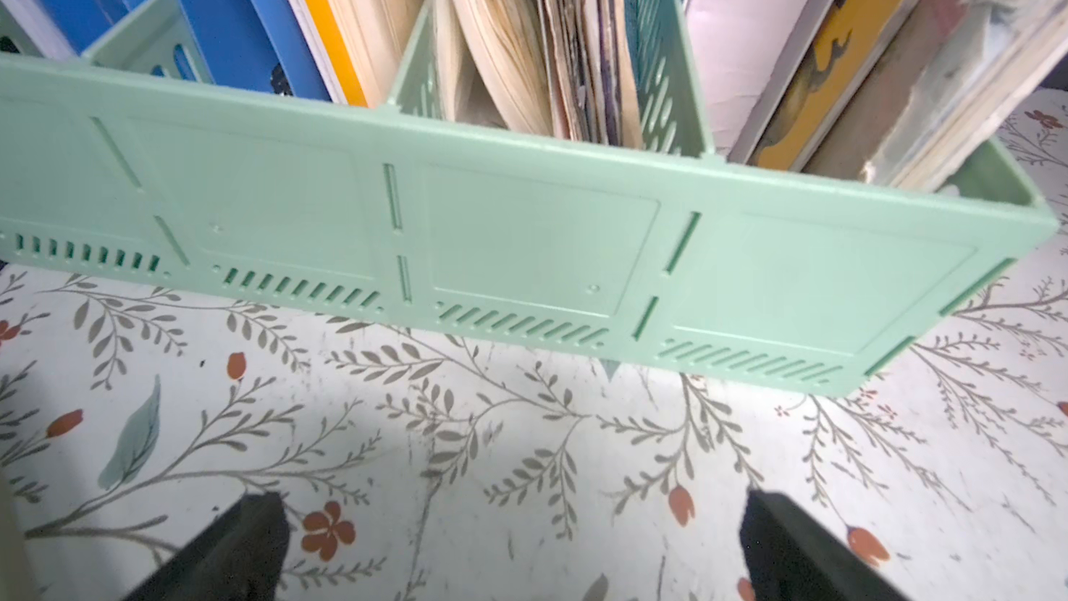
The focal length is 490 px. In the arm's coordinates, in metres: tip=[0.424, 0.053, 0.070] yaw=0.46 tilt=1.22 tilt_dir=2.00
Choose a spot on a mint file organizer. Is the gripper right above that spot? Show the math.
Mint file organizer: at (670, 258)
Going straight down, the gripper lands at: (491, 583)
Error right in the image: about 0.048 m
Error up in the image: about 0.065 m
Image right, in the arm's axes = (cos(yaw), sin(yaw)) = (cos(0.46), sin(0.46)) = (0.896, 0.444)
Image up, in the arm's axes = (-sin(yaw), cos(yaw)) = (-0.444, 0.896)
Move = error right * image right + error up * image up = 0.048 * (0.896, 0.444) + 0.065 * (-0.444, 0.896) = (0.014, 0.080) m
Target = tip + move = (0.424, 0.053) + (0.014, 0.080) = (0.438, 0.133) m
Length of the move = sqrt(0.014^2 + 0.080^2) = 0.081 m
Lined up (within 0.02 m)? 0.081 >= 0.02, so no
